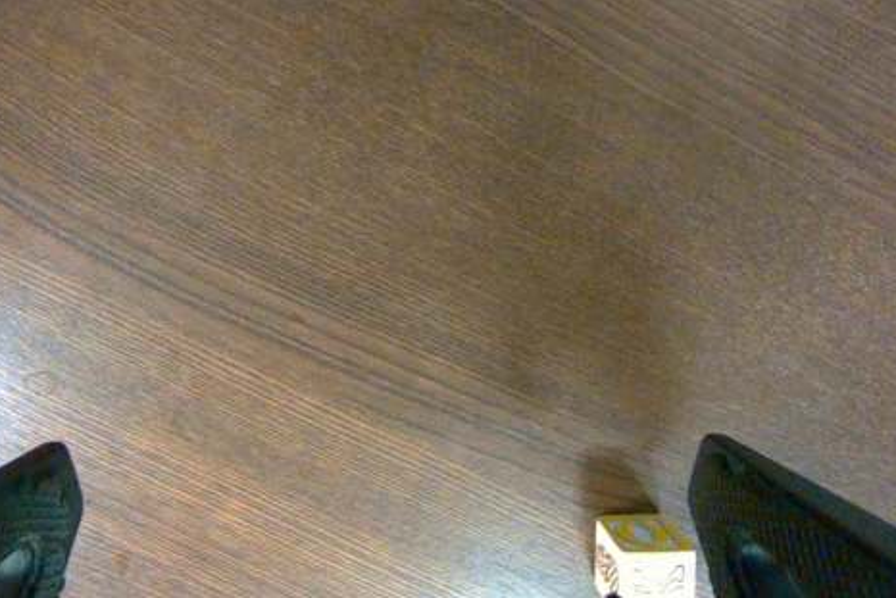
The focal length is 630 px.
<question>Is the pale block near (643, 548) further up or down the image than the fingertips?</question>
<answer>down</answer>
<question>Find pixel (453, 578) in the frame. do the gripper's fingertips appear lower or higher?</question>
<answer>higher</answer>
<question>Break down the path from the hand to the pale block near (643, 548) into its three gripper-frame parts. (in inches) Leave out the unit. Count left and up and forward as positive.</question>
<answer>(-4.0, -5.6, +3.9)</answer>
